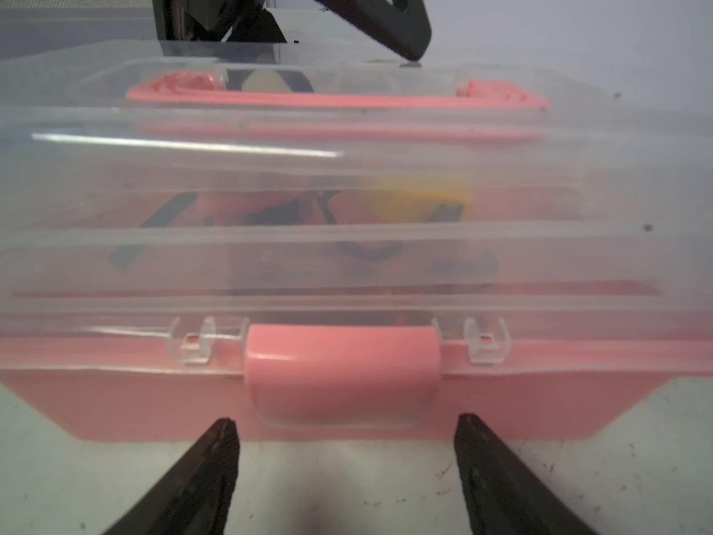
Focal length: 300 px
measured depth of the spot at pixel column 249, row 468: 0.13 meters
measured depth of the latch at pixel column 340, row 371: 0.08 meters
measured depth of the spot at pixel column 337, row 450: 0.14 meters
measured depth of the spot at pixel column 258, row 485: 0.12 meters
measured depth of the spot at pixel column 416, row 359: 0.08 meters
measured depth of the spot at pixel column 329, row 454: 0.13 meters
